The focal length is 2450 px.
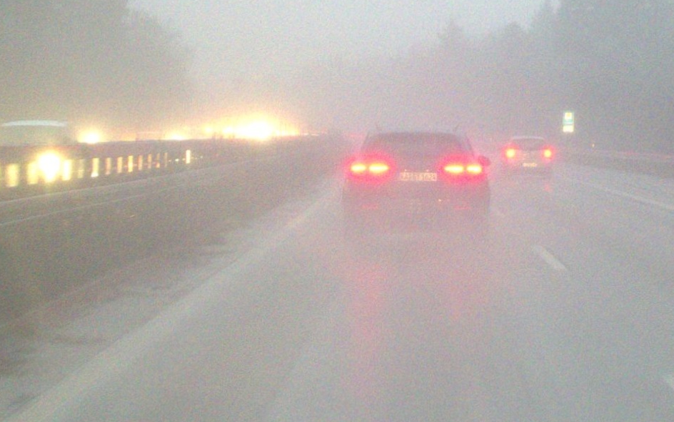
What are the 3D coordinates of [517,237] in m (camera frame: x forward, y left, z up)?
(29.55, -2.19, -0.31)

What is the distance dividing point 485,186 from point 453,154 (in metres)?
0.56

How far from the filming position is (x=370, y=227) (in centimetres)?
2946

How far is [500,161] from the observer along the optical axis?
1161 inches

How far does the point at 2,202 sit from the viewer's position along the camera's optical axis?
78.5ft

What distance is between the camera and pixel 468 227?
2953 cm

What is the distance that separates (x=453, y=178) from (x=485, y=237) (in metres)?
0.80

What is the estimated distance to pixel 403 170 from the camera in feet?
97.1

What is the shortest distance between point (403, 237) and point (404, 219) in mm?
211

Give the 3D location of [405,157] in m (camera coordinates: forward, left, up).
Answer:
(29.63, -0.83, 0.64)

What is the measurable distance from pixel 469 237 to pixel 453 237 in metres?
0.20

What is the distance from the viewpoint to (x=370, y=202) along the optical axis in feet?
96.8

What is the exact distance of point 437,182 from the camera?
29.6 metres

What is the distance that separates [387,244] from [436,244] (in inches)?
23.4

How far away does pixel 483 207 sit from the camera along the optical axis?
29.5 meters

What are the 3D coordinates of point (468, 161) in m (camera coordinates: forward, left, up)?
(29.56, -1.59, 0.59)

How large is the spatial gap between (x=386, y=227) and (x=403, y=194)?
0.44 m

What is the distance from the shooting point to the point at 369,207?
29.6m
